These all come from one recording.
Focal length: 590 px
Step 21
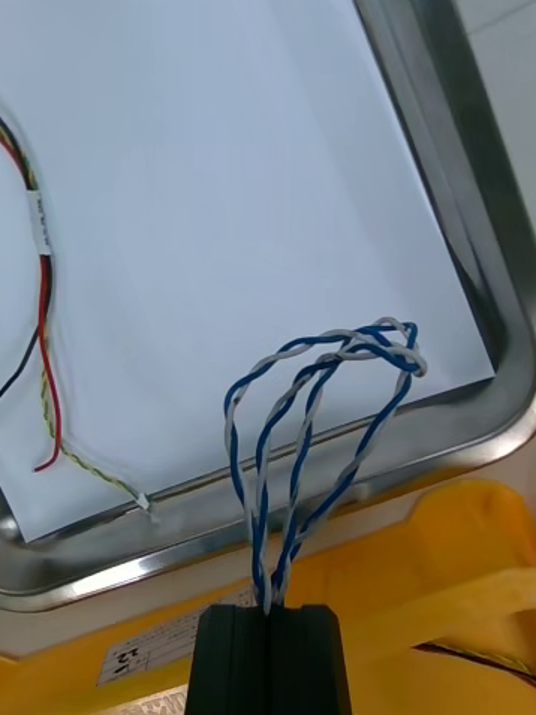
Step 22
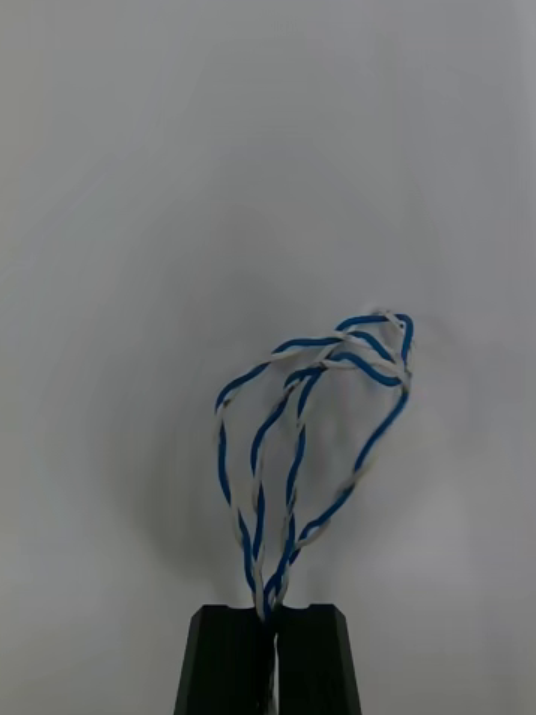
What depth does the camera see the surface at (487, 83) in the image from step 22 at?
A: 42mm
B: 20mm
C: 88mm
C
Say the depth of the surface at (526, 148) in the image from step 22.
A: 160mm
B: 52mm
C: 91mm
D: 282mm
C
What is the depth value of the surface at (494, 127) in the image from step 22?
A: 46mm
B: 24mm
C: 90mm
C
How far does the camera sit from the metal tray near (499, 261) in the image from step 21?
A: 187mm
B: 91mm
A
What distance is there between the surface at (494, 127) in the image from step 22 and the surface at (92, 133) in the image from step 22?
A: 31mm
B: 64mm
B
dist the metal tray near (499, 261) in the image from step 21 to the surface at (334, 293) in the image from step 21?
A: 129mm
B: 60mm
B
